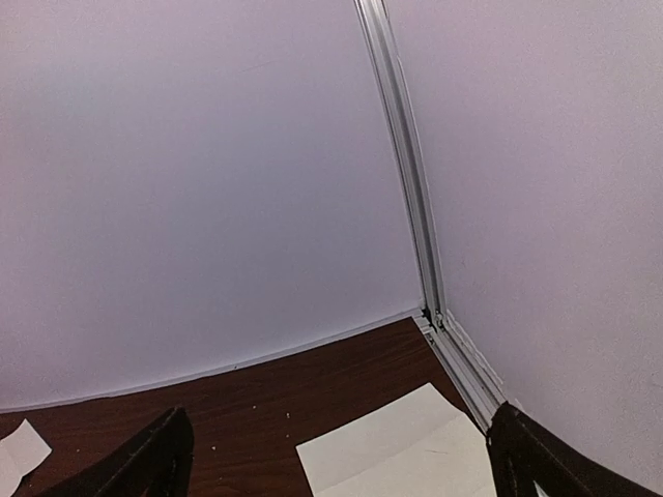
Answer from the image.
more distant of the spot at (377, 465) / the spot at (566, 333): the spot at (377, 465)
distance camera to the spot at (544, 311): 26.7 cm
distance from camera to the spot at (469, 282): 43.3 cm
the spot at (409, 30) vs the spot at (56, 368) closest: the spot at (409, 30)
